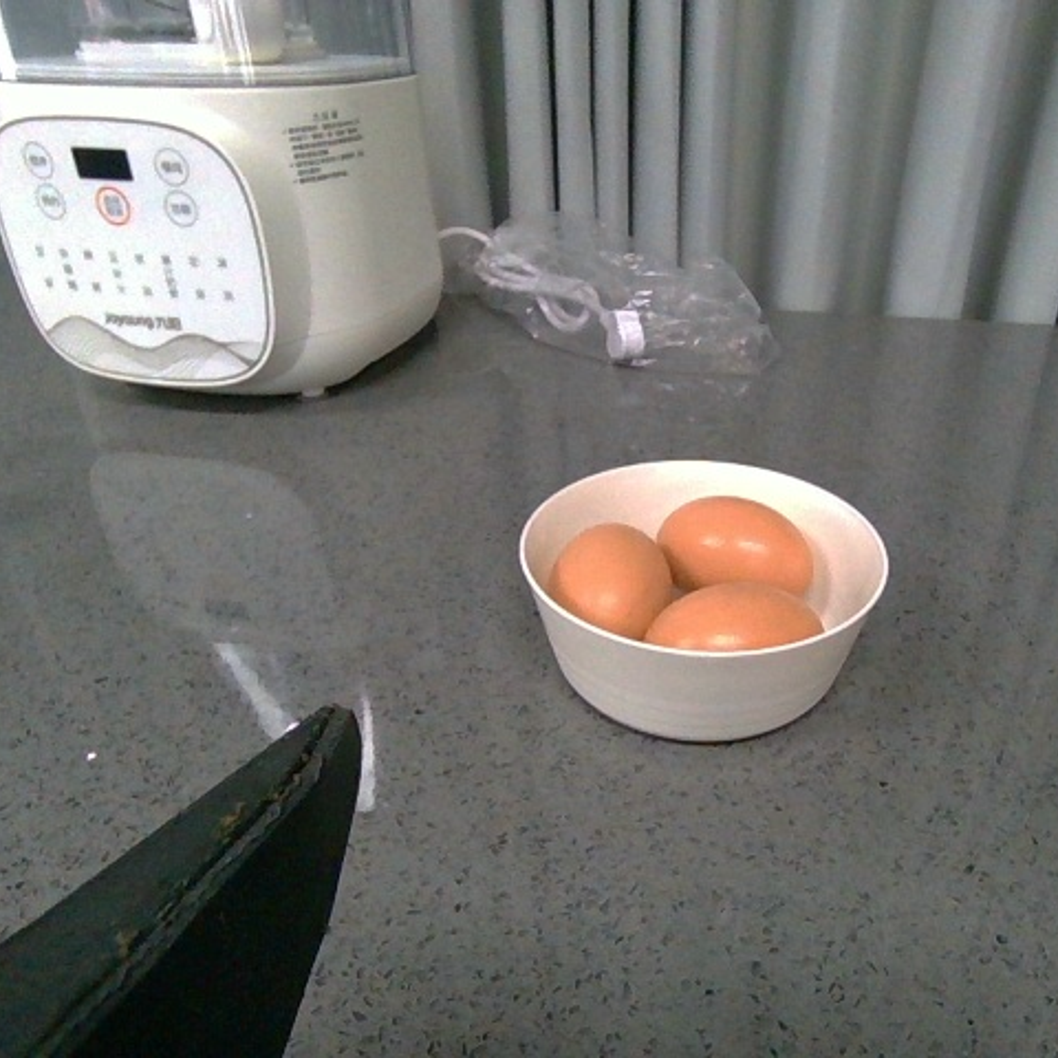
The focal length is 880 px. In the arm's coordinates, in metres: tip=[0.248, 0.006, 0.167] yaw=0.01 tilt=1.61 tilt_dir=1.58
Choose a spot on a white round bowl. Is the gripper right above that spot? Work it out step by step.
White round bowl: at (695, 684)
Where the gripper would land: below the picture
Error right in the picture ≈ 0.008 m
Error up in the picture ≈ 0.123 m
Picture right, in the arm's axes = (cos(yaw), sin(yaw)) = (cos(0.01), sin(0.01)) = (1.000, 0.010)
Picture up, in the arm's axes = (-sin(yaw), cos(yaw)) = (-0.010, 1.000)
Move = error right × picture right + error up × picture up = 0.008 × (1.000, 0.010) + 0.123 × (-0.010, 1.000) = (0.007, 0.123) m
Target = tip + move = (0.248, 0.006) + (0.007, 0.123) = (0.255, 0.129) m
Distance to move = √(0.007² + 0.123²) = 0.123 m
Lined up (within 0.02 m)? 0.123 ≥ 0.02, so no
